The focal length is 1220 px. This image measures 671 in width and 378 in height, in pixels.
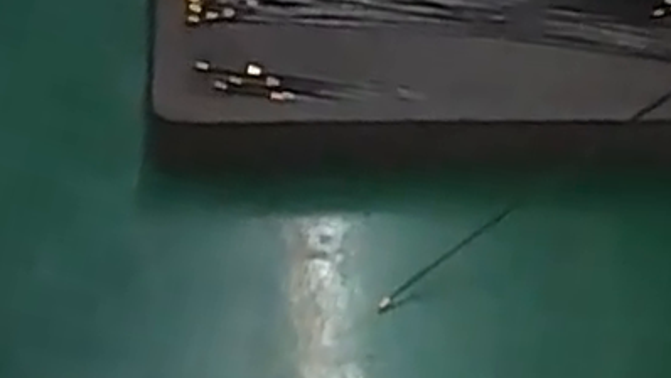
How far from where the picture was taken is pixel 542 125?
0.359 meters

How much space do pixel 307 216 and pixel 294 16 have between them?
7.7cm

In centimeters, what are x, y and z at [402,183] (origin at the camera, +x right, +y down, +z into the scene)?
(1.9, -0.2, 35.4)

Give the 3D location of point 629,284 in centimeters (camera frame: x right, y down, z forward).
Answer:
(8.1, 2.6, 33.4)

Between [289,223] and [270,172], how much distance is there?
0.016 m

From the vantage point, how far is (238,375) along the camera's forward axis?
31.7cm

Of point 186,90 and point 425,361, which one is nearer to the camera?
point 425,361

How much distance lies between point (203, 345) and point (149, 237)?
41 millimetres

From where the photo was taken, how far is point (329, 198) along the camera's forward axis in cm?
35.5

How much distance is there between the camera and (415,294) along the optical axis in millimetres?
337

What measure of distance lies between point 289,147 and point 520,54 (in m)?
0.087

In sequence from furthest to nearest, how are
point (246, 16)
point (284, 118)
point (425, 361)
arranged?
point (246, 16)
point (284, 118)
point (425, 361)

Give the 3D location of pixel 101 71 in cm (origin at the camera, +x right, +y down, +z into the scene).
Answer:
(-7.4, -3.7, 39.1)

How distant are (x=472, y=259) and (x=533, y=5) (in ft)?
0.356

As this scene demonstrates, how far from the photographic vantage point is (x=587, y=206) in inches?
13.68

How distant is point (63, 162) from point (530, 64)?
0.483ft

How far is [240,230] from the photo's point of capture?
1.150 ft

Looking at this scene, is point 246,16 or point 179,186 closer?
point 179,186

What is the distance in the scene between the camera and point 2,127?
379 mm

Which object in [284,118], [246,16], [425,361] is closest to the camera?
[425,361]

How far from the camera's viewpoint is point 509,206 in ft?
1.142

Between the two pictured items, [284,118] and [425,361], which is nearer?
[425,361]

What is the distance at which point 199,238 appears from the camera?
1.138 feet
